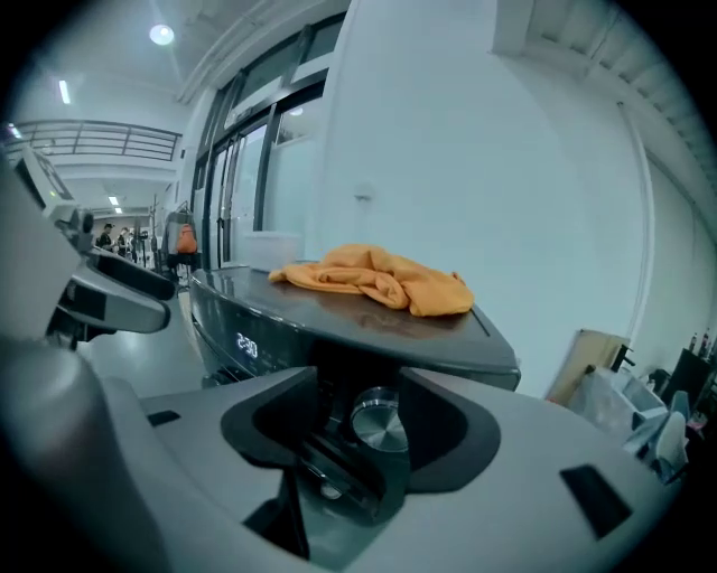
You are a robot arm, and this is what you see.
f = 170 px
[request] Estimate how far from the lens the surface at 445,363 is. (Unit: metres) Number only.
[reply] 0.115
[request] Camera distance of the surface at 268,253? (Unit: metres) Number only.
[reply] 0.368
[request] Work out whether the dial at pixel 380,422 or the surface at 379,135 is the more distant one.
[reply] surface at 379,135
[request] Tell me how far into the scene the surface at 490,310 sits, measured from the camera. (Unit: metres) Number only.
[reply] 0.712
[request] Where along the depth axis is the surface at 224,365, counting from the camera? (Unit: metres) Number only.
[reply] 0.233
